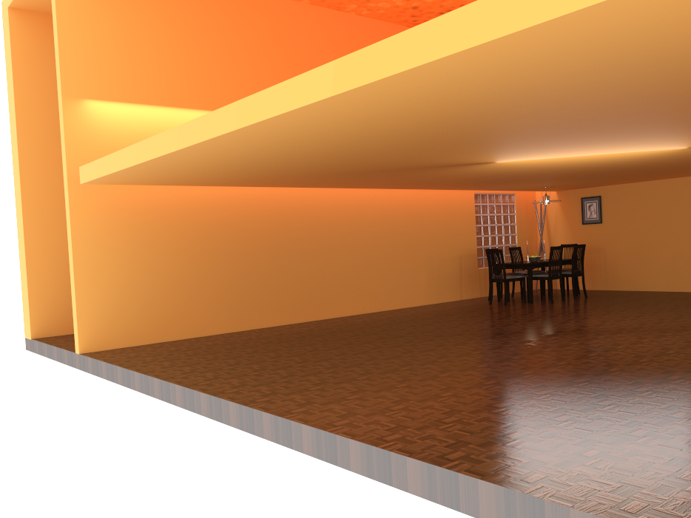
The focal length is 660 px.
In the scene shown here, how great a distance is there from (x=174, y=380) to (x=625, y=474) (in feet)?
11.4

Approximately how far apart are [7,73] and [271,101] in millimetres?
6479

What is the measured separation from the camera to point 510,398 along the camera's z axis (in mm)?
3919

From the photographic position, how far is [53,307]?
8.59 m

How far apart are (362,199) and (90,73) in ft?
12.7

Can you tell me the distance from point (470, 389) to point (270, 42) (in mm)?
5744

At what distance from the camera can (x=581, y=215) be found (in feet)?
36.1

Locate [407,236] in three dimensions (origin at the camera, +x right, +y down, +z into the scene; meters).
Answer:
(0.92, -0.34, 9.76)

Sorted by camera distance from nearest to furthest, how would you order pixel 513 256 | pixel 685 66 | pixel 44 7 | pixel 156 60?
1. pixel 685 66
2. pixel 156 60
3. pixel 44 7
4. pixel 513 256

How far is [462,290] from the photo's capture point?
34.4 feet

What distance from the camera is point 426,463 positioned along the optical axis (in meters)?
2.87

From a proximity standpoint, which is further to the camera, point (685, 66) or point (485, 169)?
point (485, 169)

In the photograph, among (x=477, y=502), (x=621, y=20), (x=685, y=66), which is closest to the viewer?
(x=621, y=20)

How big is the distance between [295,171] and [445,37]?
377 centimetres

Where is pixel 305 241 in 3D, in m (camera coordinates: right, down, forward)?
(-0.52, -0.23, 8.62)

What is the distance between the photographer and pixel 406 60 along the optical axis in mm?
2829

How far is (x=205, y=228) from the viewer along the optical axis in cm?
774

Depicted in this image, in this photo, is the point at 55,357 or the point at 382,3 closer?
the point at 55,357

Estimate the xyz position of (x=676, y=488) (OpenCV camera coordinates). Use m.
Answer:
(1.23, 0.86, 2.42)

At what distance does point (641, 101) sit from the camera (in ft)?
12.4

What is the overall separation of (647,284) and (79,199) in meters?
8.27

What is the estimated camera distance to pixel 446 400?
3971mm
